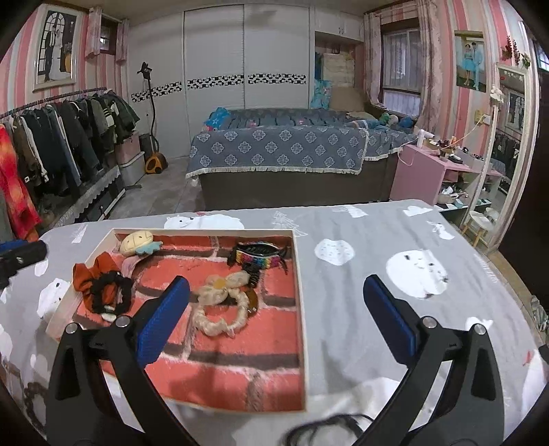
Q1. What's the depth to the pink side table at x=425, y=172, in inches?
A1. 50.8

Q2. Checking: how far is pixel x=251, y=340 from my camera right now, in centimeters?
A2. 19.8

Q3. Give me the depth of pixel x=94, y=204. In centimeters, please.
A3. 150.3

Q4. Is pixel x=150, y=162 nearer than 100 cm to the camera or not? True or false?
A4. False.

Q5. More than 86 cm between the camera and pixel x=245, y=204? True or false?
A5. True.

